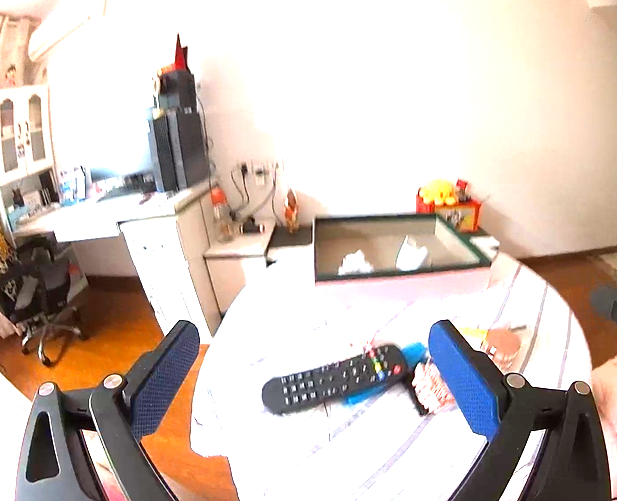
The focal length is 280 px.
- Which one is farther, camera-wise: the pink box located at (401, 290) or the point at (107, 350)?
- the point at (107, 350)
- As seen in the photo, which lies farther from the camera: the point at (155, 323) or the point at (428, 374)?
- the point at (155, 323)
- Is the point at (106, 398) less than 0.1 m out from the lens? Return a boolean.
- true
